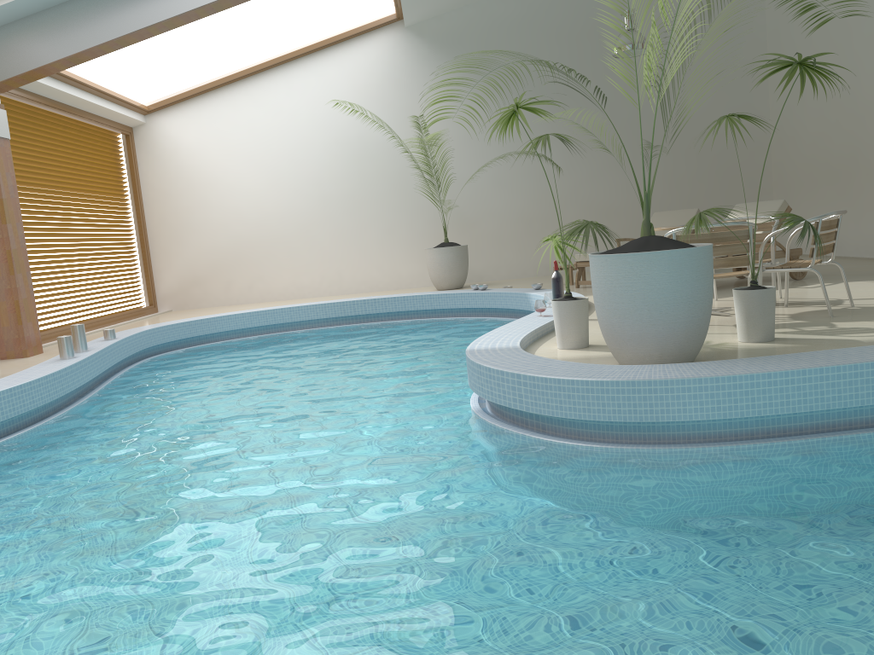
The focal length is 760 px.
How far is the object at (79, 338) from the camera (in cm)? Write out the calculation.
Opposite edges: (76, 323), (81, 352)
Actual span ≈ 26.4 cm
Apparent span = √((81 − 76)² + (352 − 323)²) = 29 px
Depth = focal length × actual span / apparent span = 760 × 26.4 / 29 = 691.9 cm
